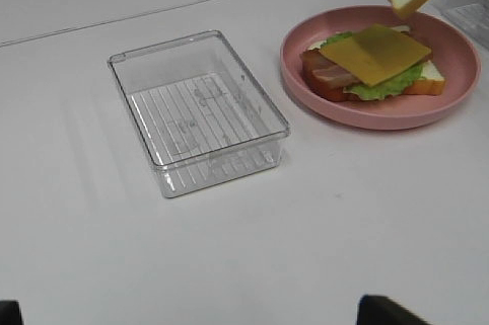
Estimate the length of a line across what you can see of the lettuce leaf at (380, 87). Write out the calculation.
Actual span ≈ 7.1 cm
Edges: (357, 95), (420, 75)
Span in pixels = √((420 - 357)² + (95 - 75)²) = 66 px
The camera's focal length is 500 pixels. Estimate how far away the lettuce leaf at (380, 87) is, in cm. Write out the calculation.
Depth = focal length · actual span / span in pixels = 500 · 7.1 / 66 = 53.8 cm
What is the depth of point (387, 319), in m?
0.104
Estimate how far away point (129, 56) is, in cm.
55.6
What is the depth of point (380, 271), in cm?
41.1
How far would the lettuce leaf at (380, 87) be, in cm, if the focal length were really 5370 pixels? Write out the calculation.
Depth = focal length · actual span / span in pixels = 5370 · 7.1 / 66 = 577.7 cm
